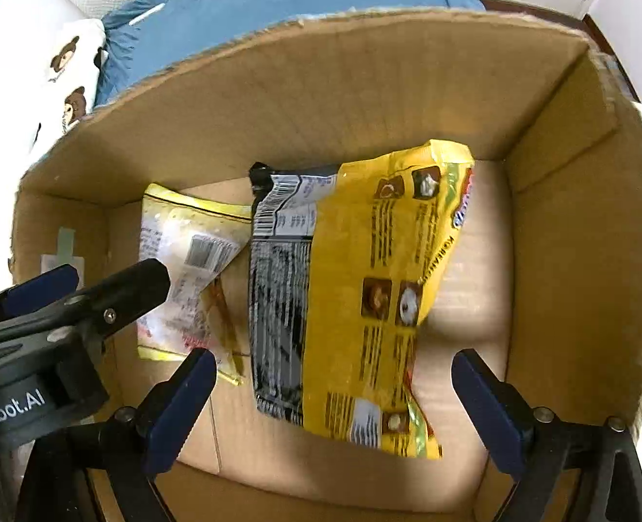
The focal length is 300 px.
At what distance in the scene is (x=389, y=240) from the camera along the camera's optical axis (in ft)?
0.369

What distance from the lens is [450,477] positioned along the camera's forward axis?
0.138m

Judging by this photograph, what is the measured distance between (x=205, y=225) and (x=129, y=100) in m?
0.081

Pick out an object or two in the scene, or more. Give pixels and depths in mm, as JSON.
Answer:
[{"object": "brown cardboard box", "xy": [578, 228], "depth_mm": 89}]

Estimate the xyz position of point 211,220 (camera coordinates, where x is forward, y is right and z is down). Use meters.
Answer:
(0.155, -0.060, -0.022)

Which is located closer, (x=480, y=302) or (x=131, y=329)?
(x=480, y=302)

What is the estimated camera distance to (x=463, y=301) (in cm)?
14.1

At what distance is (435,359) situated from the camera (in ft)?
0.473

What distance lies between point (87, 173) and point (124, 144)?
0.052m

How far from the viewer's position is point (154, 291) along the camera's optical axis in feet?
0.308

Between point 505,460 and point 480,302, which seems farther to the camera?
point 480,302

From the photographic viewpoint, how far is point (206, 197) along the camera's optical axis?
0.181 meters

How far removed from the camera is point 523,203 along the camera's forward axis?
128mm

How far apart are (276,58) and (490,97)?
0.252 ft

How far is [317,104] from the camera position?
0.103 metres

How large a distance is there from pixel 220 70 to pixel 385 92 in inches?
2.24

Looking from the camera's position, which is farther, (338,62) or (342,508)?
(342,508)

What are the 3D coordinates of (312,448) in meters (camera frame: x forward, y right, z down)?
(0.161, -0.006, 0.117)
